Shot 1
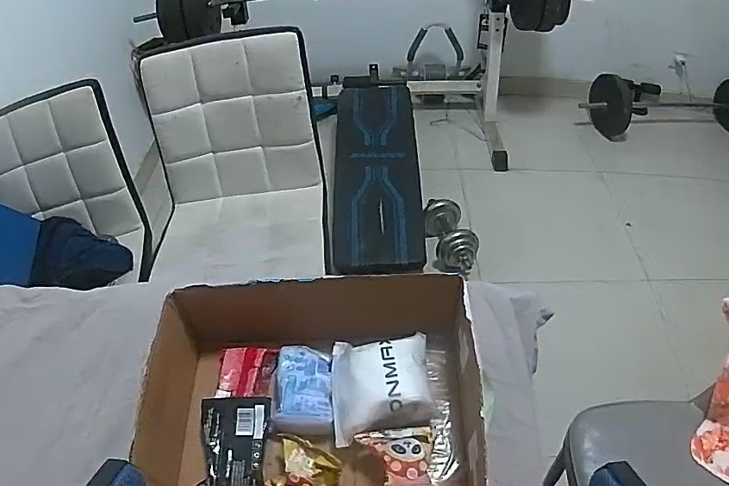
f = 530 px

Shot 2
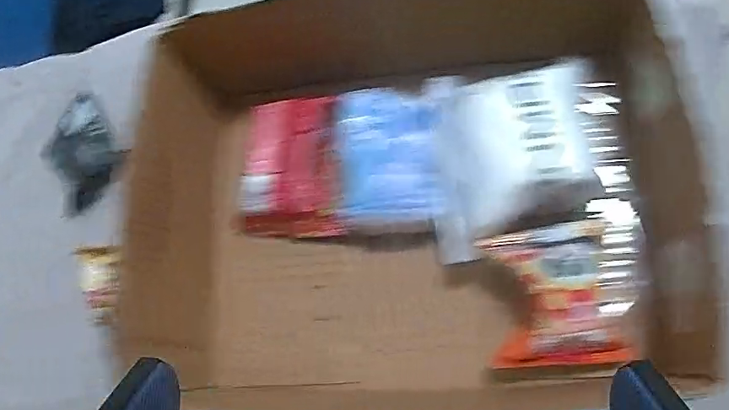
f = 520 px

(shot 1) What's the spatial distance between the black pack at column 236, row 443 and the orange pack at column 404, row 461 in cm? about 18.0 centimetres
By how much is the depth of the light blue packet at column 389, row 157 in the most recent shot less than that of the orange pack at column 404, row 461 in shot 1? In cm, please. 16.4 centimetres
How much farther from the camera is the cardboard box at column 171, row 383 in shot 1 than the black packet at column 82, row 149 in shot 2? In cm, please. 13.0 centimetres
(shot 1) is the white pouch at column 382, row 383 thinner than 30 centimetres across yep
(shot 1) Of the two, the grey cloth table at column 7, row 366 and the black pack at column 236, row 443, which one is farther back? the grey cloth table
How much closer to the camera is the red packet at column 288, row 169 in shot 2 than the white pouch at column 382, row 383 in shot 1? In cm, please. 18.2 centimetres
